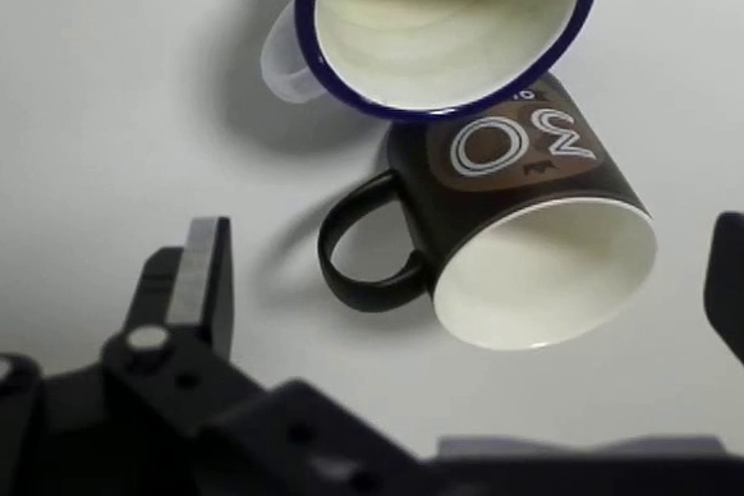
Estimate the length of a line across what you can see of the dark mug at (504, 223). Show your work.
Actual size ≈ 12.2 cm
Endpoints: (326, 281), (628, 184)
Apparent size = √((628 − 326)² + (281 − 184)²) = 317 px
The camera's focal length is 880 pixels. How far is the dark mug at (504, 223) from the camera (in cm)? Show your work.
Distance from the camera = focal length × actual size ÷ apparent size = 880 × 12.2 ÷ 317 = 33.9 cm
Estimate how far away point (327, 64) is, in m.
0.266
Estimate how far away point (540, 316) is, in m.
0.364
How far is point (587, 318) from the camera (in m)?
0.364
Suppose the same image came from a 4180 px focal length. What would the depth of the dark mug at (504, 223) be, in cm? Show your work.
Distance from the camera = focal length × actual size ÷ apparent size = 4180 × 12.2 ÷ 317 = 160.9 cm
